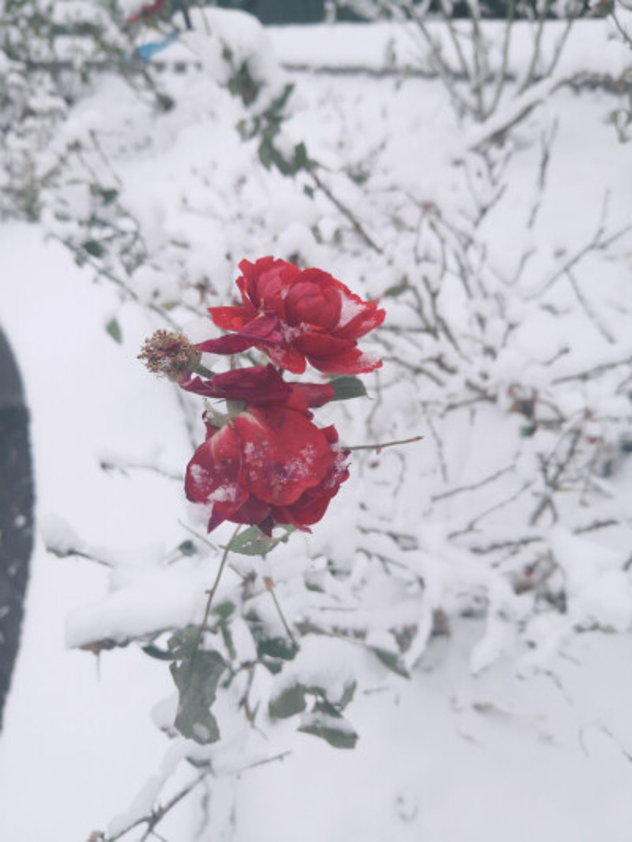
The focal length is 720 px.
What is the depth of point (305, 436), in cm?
25.8
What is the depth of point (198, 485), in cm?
25.8
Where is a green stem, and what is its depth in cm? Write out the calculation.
Pixel: (214, 590)
Endpoints: (193, 656), (239, 523)
Apparent size = sqrt((239 - 193)**2 + (656 - 523)**2) = 141 px
True size ~ 6.2 cm
Distance = focal length * true size / apparent size = 720 * 6.2 / 141 = 31.7 cm
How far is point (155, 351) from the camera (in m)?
0.250
